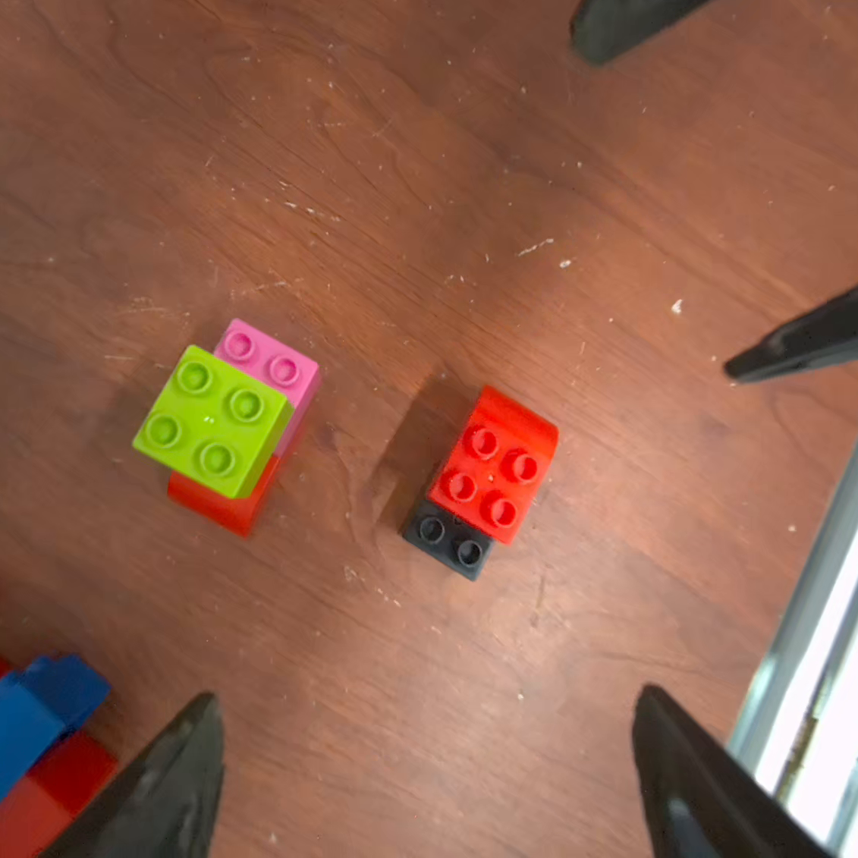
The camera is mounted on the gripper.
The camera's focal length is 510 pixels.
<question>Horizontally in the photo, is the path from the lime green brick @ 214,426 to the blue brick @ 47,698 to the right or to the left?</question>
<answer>left</answer>
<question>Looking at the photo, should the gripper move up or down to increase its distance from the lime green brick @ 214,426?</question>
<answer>down</answer>
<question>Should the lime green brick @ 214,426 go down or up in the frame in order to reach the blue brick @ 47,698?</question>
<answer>down</answer>
